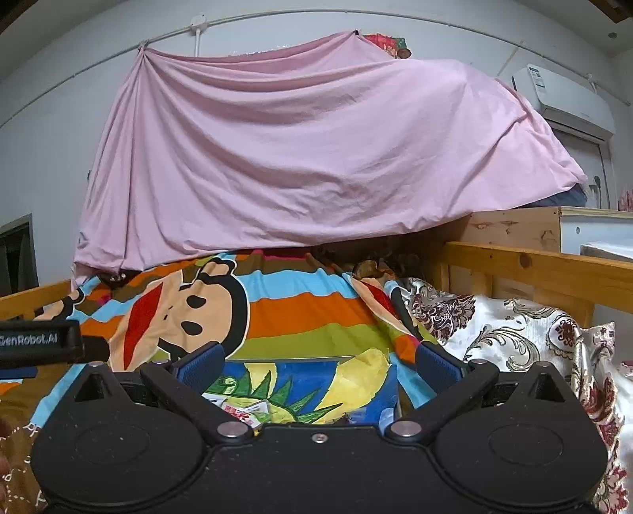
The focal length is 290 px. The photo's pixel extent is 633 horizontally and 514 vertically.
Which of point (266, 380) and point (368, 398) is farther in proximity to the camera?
point (266, 380)

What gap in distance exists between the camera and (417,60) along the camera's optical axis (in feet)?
2.078

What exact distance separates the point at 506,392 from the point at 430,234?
2.418 ft

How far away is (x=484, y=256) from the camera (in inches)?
20.40

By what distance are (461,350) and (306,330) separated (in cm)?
27.4

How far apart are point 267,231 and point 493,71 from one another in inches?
54.55

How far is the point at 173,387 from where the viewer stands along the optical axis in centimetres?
6.9

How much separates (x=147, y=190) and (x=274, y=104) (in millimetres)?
514

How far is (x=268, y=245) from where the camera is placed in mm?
726

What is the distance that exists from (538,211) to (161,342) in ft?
2.359

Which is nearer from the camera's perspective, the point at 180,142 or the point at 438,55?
the point at 180,142

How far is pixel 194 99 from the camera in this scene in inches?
31.73

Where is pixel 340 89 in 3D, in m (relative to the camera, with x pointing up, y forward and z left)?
(0.485, 0.673, -0.053)

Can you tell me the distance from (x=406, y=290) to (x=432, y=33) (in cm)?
128.4

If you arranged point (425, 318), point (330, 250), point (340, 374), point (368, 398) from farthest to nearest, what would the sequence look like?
point (330, 250)
point (425, 318)
point (340, 374)
point (368, 398)

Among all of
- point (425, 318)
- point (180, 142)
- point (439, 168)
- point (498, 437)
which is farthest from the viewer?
point (180, 142)

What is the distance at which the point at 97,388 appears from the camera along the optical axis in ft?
0.220

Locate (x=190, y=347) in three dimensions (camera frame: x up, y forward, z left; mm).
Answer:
(-144, 518, 250)

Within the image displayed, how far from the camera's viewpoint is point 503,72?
1033mm

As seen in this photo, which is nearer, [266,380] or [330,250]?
[266,380]

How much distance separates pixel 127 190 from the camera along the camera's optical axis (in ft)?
2.780

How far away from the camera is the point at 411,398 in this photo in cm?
33.9

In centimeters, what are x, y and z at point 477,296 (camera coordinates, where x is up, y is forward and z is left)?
(-4.1, 44.8, -26.5)
